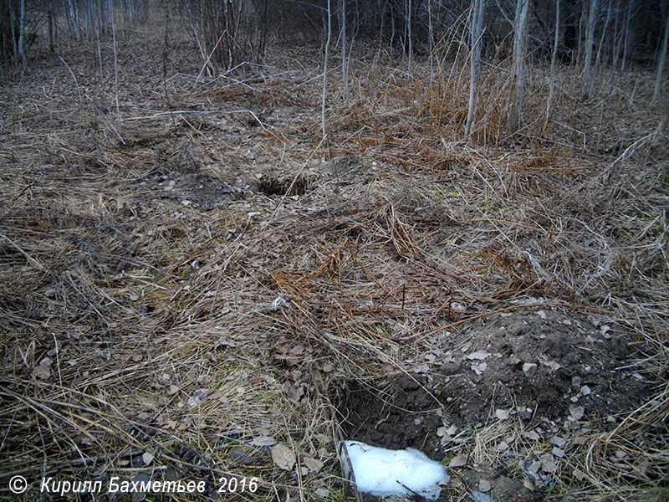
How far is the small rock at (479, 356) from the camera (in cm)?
228.5
